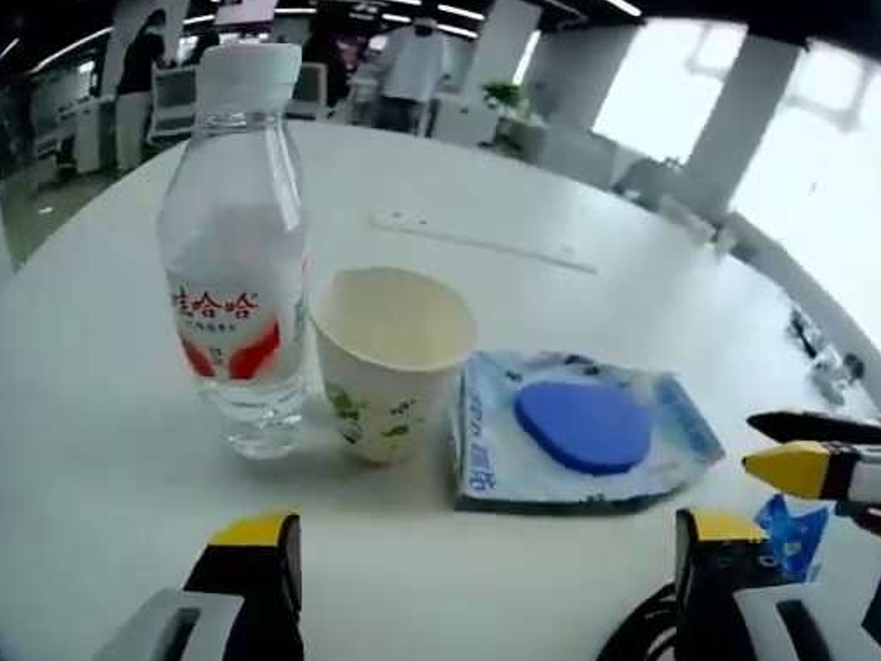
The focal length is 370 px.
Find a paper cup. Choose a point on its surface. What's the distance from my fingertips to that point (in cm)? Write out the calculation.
Where the fingertips would meet: at (468, 503), depth ≈ 12.4 cm
Paper cup: at (396, 330), depth ≈ 17.8 cm
Ahead = object depth − fingertip depth = 17.8 − 12.4 = 5.4 cm
Right of the fingertips ≈ -3.7 cm
Down from the fingertips ≈ -6.6 cm
Straight-line distance = √(ahead² + right² + down²) = √(5.4² + (-3.7)² + (-6.6)²) = 9.3 cm
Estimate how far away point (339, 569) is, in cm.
13.8
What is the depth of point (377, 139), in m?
0.679
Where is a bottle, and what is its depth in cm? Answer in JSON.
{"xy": [229, 228], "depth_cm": 8.6}
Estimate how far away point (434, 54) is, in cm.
180.5
